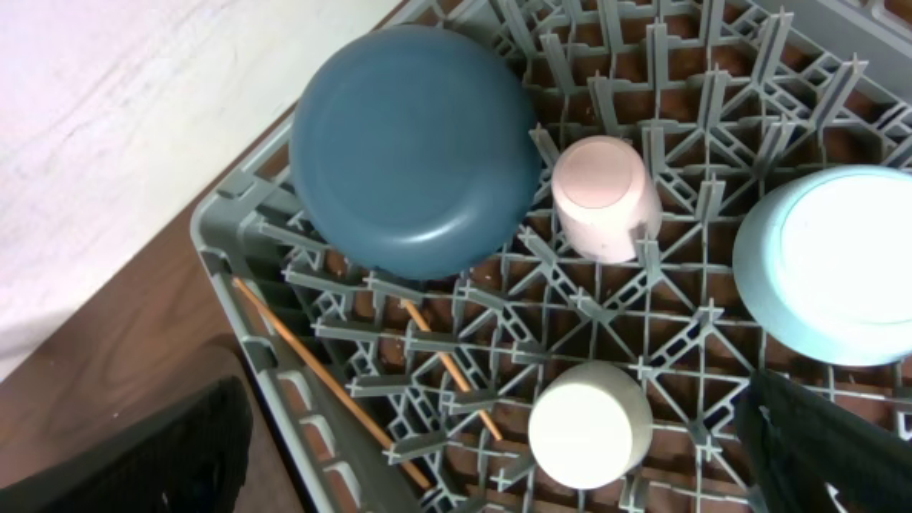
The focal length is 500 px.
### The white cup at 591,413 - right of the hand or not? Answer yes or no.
Yes

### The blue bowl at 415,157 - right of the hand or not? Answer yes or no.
No

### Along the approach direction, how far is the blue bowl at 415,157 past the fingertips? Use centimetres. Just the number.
27.0

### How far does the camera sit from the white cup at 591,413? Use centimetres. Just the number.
27.3

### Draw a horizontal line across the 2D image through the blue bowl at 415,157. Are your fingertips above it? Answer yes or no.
No

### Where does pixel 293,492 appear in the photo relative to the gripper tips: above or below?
Below

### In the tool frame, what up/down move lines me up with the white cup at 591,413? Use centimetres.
13.2 down

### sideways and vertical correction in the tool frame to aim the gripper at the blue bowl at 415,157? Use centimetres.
5.2 left, then 2.5 down

